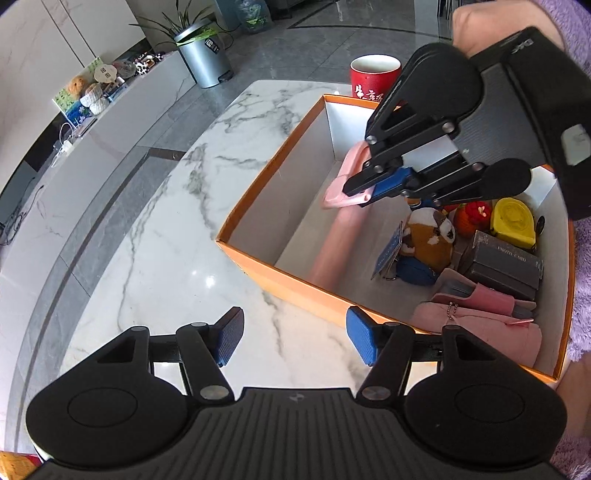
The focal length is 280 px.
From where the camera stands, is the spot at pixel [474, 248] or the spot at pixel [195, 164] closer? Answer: spot at pixel [474, 248]
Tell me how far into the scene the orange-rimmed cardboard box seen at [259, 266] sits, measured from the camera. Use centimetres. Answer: 21.0
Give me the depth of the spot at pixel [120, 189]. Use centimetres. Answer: 120.4
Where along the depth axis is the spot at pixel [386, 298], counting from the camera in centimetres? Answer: 27.6
